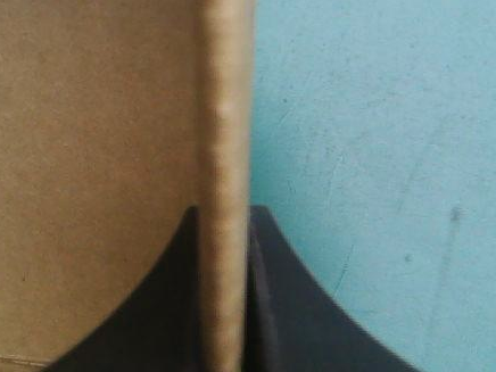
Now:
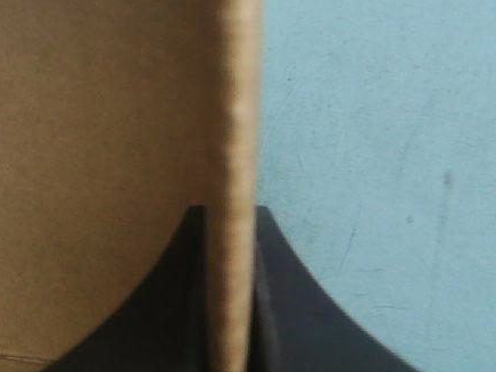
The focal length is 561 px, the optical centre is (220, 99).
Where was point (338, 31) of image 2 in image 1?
[341, 48]
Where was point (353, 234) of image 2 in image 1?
[344, 271]
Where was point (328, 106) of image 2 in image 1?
[325, 130]
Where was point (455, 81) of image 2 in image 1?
[471, 106]
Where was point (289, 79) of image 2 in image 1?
[285, 99]
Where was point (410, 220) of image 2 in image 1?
[409, 258]
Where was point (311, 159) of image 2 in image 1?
[303, 187]
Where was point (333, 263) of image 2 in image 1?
hidden
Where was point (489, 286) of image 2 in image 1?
out of view
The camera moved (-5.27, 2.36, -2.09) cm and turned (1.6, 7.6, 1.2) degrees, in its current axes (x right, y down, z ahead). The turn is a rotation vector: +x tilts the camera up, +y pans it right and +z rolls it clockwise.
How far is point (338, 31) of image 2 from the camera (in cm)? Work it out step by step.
Match in image 1: (341, 48)
Lens distortion: small
Corrected for the turn = (341, 48) rotated by (-1.6, -7.6, -1.2) degrees = (264, 63)
Parallax in x = 264 - 338 = -74 px
Pixels from centre = 264 - 220 = 44 px
Depth = (focal length × move right - pixels from centre × move ahead) / parallax = (561 × (-5.27) - 44 × (-2.09)) / (-74) = (-2956.47 - (-91.96)) / (-74) = -2864.51 / (-74) = 38.7 cm
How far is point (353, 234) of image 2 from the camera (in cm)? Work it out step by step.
Match in image 1: (344, 271)
Lens distortion: small
Corrected for the turn = (344, 271) rotated by (-1.6, -7.6, -1.2) degrees = (272, 283)
Parallax in x = 272 - 353 = -81 px
Pixels from centre = 272 - 220 = 52 px
Depth = (focal length × move right - pixels from centre × move ahead) / parallax = (561 × (-5.27) - 52 × (-2.09)) / (-81) = (-2956.47 - (-108.68)) / (-81) = -2847.79 / (-81) = 35.2 cm
